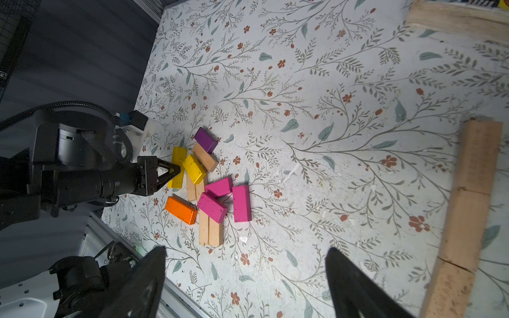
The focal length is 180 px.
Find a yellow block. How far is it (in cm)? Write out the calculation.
Location: (197, 172)
Edge pixels: (185, 158), (202, 180)
Span in the image = sqrt((202 - 185)**2 + (180 - 158)**2) = 28 px
Real span ~ 6.1 cm
Distance = focal length * real span / span in the image = 180 * 6.1 / 28 = 39.2 cm
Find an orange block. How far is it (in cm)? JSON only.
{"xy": [179, 208], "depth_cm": 39.9}
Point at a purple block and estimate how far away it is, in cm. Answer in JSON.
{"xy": [204, 138], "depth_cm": 40.2}
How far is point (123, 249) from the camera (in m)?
0.477
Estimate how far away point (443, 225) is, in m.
0.207
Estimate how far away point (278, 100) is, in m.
0.344
